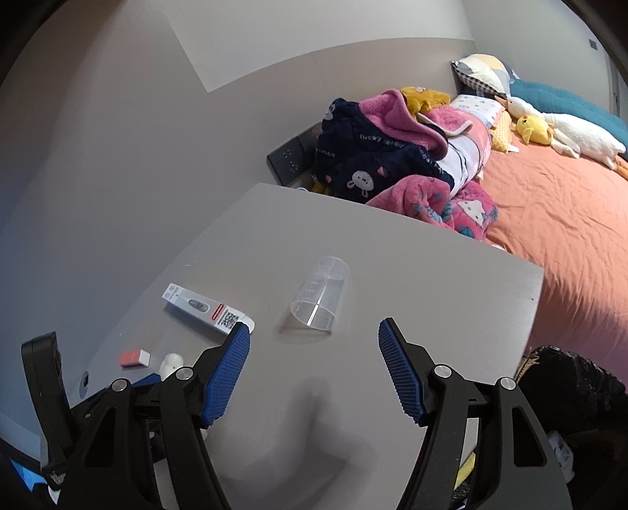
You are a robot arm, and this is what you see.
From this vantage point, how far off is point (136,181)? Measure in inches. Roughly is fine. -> 12
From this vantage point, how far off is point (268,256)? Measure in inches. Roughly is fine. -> 12
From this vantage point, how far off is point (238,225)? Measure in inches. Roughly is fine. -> 15
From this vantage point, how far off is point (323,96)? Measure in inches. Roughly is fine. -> 19
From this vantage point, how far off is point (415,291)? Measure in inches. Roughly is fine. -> 8
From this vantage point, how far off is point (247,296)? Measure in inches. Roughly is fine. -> 11
